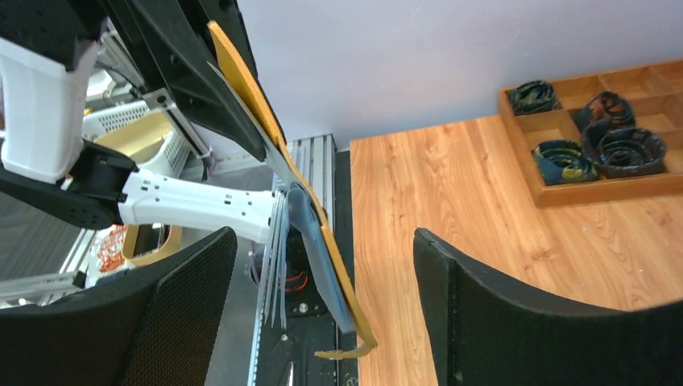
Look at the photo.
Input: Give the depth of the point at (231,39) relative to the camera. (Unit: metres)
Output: It's roughly 0.189m from the lens.
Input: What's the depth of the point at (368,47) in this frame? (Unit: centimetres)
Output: I'd say 62.9cm.
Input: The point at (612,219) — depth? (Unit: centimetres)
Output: 51.7cm from the camera.
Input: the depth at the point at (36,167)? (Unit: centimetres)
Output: It's 37.3cm away.
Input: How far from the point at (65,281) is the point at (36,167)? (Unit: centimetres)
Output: The distance is about 41.3cm.
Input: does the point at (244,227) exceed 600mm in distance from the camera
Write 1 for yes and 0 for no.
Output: 0
